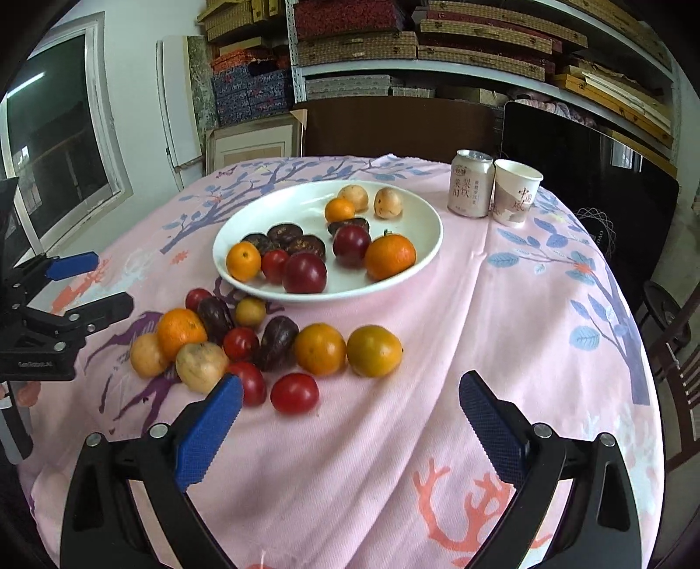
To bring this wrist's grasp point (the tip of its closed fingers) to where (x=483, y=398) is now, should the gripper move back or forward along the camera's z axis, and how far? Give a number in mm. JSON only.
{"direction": "back", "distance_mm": 44}

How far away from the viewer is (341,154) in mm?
1114

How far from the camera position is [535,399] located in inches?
5.98

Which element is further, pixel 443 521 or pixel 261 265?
pixel 261 265

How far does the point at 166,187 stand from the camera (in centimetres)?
114.4

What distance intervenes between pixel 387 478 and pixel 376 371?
7.1 cm

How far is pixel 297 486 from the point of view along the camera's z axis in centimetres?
13.1

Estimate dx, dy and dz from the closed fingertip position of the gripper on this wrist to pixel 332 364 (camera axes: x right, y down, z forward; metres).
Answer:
(-0.014, 0.007, 0.045)

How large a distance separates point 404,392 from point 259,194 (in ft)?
1.422

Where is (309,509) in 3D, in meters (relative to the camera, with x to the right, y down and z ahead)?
(-0.025, 0.122, 0.119)

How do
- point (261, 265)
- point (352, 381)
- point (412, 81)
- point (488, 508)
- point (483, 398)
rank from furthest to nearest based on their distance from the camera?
point (412, 81)
point (261, 265)
point (352, 381)
point (488, 508)
point (483, 398)

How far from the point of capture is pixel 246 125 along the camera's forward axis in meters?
1.111

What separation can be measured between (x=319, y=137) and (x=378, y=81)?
0.386 metres

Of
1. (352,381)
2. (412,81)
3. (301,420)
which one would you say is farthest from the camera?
(412,81)

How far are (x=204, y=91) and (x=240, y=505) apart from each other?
1.833 m

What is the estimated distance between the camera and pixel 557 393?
0.150 m

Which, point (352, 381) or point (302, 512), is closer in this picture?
point (302, 512)

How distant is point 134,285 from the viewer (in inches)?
11.46

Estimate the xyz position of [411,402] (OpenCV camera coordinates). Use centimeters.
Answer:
(4.0, 7.0, 16.9)

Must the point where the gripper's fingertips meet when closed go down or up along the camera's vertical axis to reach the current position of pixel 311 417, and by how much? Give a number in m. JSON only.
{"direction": "down", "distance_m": 0.044}

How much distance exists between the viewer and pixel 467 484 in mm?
122

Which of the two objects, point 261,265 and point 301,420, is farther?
point 261,265

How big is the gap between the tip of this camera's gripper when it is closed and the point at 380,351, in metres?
0.047

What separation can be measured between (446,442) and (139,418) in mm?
240

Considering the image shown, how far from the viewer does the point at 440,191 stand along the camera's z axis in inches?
16.35

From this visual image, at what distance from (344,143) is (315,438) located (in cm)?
121.1

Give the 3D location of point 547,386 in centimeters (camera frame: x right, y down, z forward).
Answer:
(14.8, 6.7, 15.6)
